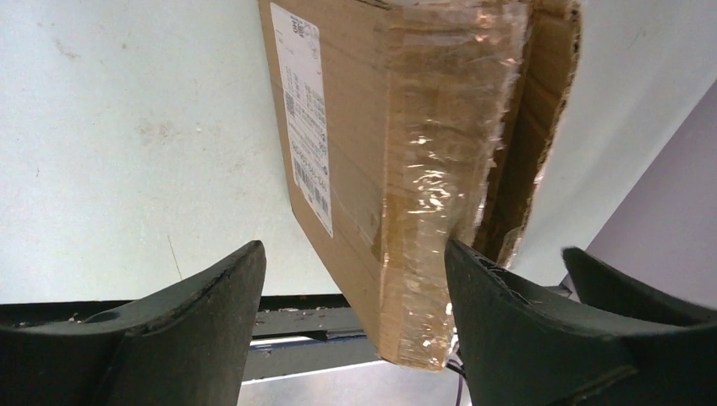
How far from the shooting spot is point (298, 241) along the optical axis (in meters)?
0.370

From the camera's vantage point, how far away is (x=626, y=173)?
581 millimetres

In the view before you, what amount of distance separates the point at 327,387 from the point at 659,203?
0.638 meters

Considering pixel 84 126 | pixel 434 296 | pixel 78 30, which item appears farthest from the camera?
pixel 84 126

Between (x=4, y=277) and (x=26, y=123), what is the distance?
128 mm

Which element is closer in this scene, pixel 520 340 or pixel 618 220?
pixel 520 340

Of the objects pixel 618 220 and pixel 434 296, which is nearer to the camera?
pixel 434 296

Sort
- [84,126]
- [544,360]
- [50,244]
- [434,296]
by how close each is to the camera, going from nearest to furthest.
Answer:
1. [544,360]
2. [434,296]
3. [84,126]
4. [50,244]

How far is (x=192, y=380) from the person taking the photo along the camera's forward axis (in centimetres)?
8.4

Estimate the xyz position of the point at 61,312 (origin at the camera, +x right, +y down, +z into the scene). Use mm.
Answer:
(-255, 92, 306)

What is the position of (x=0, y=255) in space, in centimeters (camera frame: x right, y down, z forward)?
(-26.2, 3.8, 26.2)

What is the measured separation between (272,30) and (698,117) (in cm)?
68.6

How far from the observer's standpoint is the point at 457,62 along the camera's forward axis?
0.119m

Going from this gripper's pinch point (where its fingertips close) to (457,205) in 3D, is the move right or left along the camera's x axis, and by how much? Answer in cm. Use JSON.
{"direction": "right", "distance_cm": 4.1}

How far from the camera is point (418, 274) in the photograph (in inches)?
6.70

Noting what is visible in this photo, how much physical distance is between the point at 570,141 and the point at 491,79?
420mm

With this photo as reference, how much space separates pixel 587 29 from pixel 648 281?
48.3 cm

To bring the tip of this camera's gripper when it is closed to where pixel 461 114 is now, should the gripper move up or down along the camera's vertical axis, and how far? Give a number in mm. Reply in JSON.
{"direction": "up", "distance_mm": 49}

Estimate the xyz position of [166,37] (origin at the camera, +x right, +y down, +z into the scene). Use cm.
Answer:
(-12.6, -10.7, 23.2)

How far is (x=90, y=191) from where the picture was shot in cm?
26.3

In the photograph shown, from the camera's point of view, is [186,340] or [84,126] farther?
[84,126]

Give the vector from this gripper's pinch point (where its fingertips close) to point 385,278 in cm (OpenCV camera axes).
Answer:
(1.4, 1.8, 2.3)

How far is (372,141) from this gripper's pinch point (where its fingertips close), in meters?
0.043

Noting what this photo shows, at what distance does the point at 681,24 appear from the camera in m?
0.440

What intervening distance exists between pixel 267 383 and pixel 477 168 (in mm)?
452

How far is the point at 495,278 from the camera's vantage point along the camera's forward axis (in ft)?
0.330

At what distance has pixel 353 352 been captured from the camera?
51.7cm
